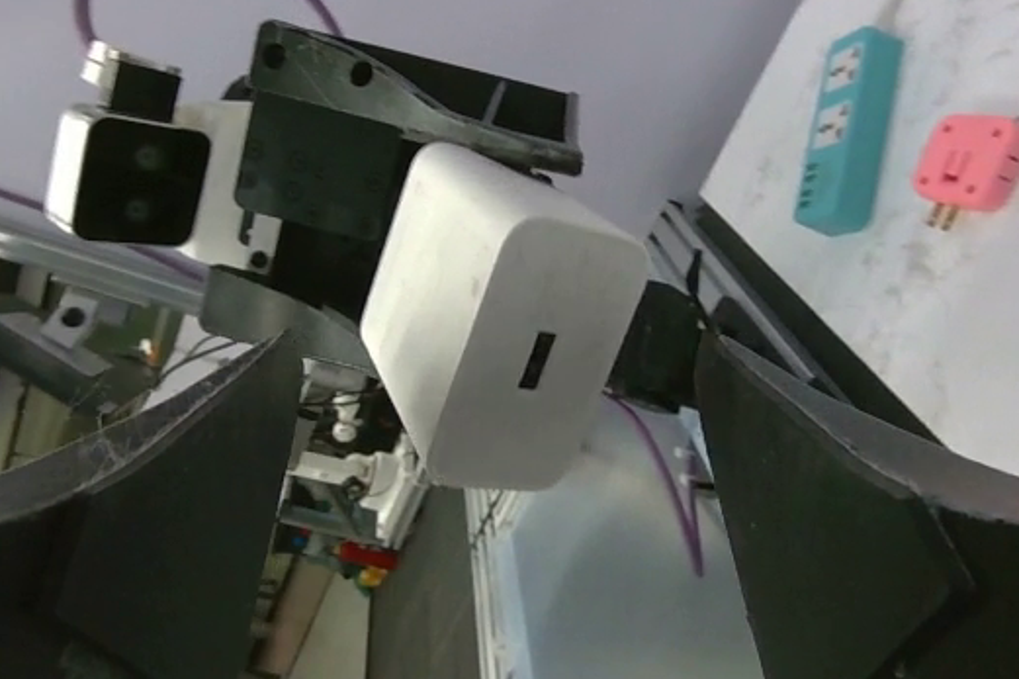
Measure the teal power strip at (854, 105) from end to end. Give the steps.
Real size ≈ 16.2 cm
Edges: (828, 233), (871, 28)
Size in the image = √((871 − 828)² + (233 − 28)²) = 209 px
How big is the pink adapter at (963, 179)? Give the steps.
Real size ≈ 7.4 cm
Edges: (940, 226), (995, 115)
Size in the image = √((995 − 940)² + (226 − 115)²) = 124 px
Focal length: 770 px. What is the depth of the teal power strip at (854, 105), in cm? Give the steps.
Depth = focal length × real size ÷ size in the image = 770 × 16.2 ÷ 209 = 59.7 cm
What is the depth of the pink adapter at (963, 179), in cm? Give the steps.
Depth = focal length × real size ÷ size in the image = 770 × 7.4 ÷ 124 = 46.0 cm
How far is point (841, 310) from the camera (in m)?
0.551
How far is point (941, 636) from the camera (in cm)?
6.4
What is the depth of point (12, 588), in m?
0.062
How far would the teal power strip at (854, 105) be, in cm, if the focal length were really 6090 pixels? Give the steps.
Depth = focal length × real size ÷ size in the image = 6090 × 16.2 ÷ 209 = 472.0 cm
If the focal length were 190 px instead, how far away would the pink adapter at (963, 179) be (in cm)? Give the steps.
Depth = focal length × real size ÷ size in the image = 190 × 7.4 ÷ 124 = 11.3 cm
